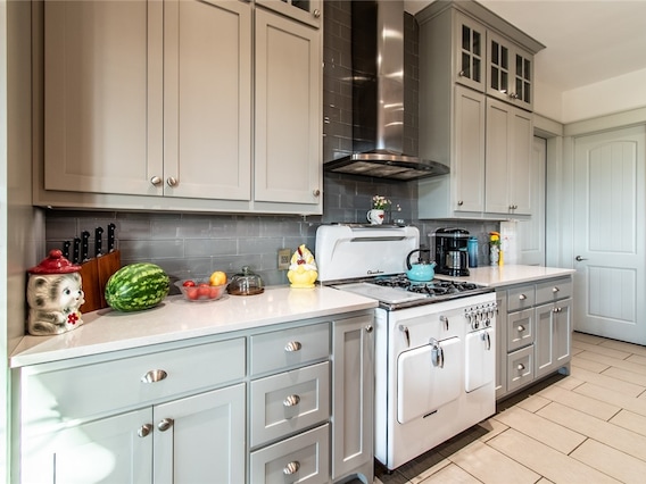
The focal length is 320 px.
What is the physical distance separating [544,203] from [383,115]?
3.21 metres

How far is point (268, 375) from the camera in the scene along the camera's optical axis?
1.25m

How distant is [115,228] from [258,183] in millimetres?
714

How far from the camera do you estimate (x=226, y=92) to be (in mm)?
1475

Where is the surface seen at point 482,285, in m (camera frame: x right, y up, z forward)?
(1.02, -0.28, 2.06)

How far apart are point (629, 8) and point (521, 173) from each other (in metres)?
1.35

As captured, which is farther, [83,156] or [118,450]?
[83,156]

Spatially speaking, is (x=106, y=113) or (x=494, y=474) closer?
(x=106, y=113)

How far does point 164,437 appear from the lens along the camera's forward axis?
1047 mm

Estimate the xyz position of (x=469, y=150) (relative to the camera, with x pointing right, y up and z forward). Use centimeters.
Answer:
(115, 72, 255)

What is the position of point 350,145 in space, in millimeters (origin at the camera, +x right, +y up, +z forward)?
(191, 677, 2233)

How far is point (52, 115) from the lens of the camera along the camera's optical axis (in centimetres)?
111

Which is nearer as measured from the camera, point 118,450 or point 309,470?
point 118,450

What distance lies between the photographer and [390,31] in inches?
81.7

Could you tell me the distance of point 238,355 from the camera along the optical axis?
1177mm

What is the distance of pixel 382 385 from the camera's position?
1.58 meters

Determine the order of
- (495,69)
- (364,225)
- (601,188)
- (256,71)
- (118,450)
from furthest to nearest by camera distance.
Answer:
(601,188) → (495,69) → (364,225) → (256,71) → (118,450)

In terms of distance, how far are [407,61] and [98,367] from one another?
2.82 metres

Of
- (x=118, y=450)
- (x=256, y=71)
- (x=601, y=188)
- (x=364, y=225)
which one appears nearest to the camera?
(x=118, y=450)

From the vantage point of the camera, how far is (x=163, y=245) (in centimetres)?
159

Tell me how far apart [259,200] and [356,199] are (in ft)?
2.96

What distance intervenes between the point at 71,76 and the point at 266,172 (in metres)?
0.84

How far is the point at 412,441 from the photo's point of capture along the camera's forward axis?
1629 mm
